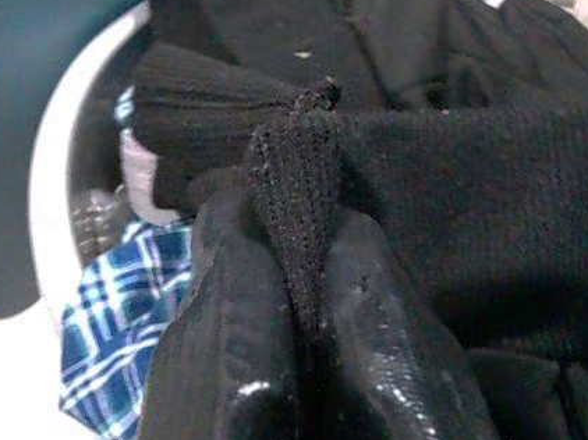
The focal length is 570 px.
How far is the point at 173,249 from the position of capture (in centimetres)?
17.7

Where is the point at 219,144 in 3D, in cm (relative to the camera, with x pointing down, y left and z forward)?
(-1.6, 1.6, 11.7)

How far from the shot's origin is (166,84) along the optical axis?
125 millimetres

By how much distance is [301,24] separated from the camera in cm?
20.3

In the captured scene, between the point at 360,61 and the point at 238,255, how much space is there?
141 millimetres

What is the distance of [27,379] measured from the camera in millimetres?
670

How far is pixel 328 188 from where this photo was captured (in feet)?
0.232

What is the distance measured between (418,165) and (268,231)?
0.032m

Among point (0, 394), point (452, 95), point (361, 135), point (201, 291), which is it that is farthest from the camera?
point (0, 394)

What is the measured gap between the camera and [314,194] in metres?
0.069

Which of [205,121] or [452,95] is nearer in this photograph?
[205,121]

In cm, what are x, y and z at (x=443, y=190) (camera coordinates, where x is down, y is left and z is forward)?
(-0.5, -2.4, 9.2)

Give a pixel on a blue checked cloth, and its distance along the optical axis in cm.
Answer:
(117,301), 16.6 cm

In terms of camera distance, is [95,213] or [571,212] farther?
[95,213]

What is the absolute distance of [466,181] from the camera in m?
0.093

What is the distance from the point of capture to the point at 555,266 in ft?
0.314

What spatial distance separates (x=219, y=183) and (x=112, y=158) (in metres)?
0.146

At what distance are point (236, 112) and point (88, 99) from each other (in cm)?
14.5
